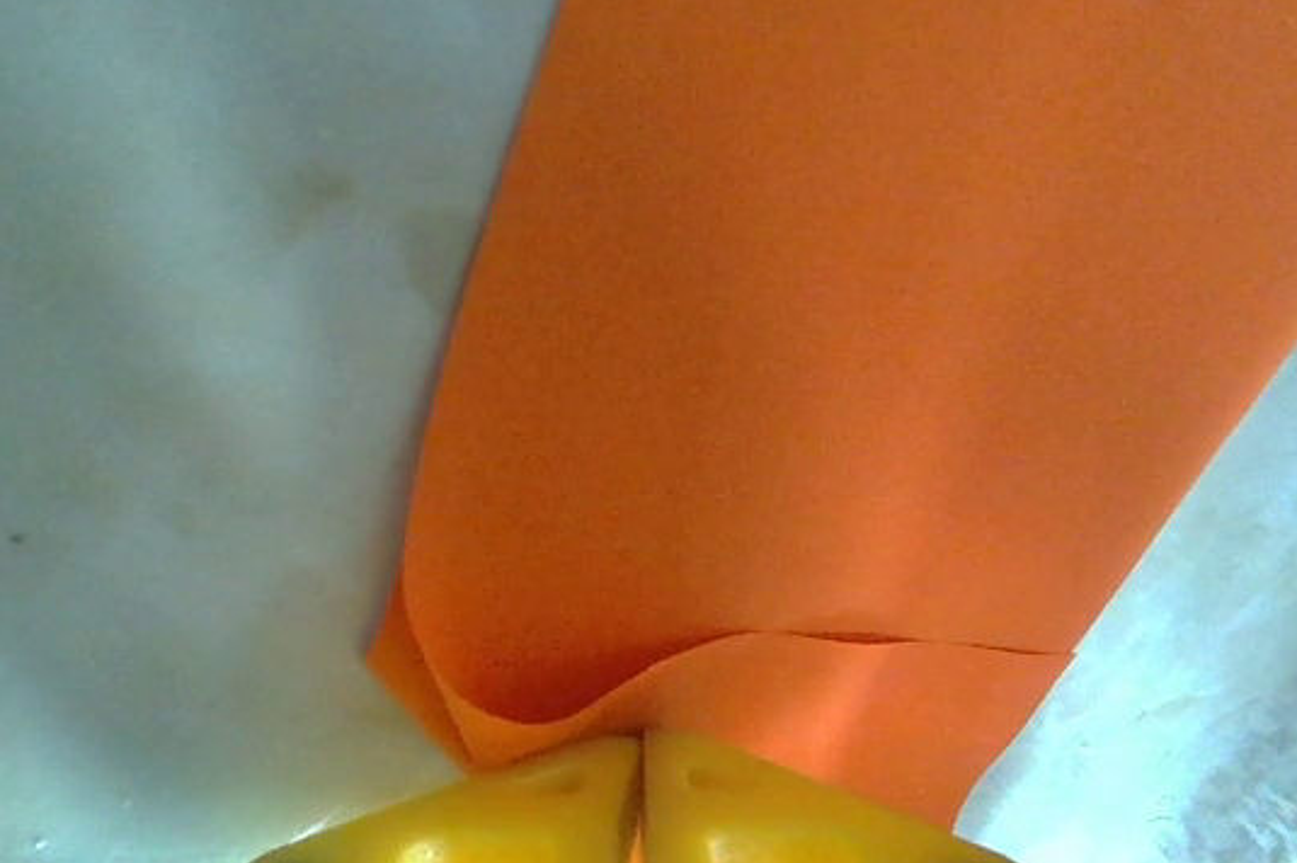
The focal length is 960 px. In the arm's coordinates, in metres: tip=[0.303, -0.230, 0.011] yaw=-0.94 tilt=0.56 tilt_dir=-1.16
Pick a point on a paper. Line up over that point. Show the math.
Paper: pixel (881, 248)
Spot straight below the gripper: (629, 773)
Gap right in the picture: about 0.022 m
Gap up in the picture: about 0.051 m
Picture right, in the arm's axes = (cos(yaw), sin(yaw)) = (cos(-0.94), sin(-0.94)) = (0.590, -0.808)
Picture up, in the arm's axes = (-sin(yaw), cos(yaw)) = (0.808, 0.590)
Move = gap right * picture right + gap up * picture up = 0.022 * (0.590, -0.808) + 0.051 * (0.808, 0.590) = (0.054, 0.012) m
Target = tip + move = (0.303, -0.230) + (0.054, 0.012) = (0.357, -0.218) m
Distance to move = sqrt(0.054^2 + 0.012^2) = 0.055 m
Lined up before moving (within 0.02 m)? 0.055 >= 0.02, so no
